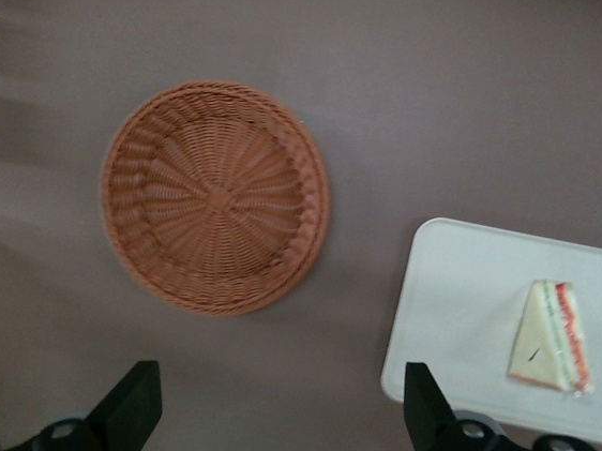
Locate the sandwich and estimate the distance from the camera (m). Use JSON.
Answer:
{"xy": [551, 335], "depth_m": 0.489}

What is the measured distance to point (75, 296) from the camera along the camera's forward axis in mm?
615

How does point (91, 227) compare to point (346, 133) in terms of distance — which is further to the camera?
point (91, 227)

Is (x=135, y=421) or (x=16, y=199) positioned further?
(x=16, y=199)

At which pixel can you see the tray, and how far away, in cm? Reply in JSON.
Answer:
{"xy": [454, 314], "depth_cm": 55.9}

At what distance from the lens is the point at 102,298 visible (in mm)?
611

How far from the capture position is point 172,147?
1.842 feet

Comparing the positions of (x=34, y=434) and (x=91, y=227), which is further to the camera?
(x=34, y=434)

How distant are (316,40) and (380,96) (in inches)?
4.34

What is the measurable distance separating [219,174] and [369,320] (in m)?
0.29

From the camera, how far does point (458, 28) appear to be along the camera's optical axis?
51.9 cm

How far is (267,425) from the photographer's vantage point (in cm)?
60.8

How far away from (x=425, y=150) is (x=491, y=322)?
0.826 feet

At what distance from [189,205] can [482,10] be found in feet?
1.49

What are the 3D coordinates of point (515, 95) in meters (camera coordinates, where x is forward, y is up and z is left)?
(0.521, 0.166, -0.275)

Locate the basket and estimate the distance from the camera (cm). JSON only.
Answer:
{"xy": [216, 198], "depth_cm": 56.1}

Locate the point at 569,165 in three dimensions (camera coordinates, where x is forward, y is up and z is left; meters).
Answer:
(0.523, 0.078, -0.348)

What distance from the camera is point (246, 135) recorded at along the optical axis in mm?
545

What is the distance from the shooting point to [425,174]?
543 millimetres

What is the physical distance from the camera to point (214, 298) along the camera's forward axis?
0.55 metres
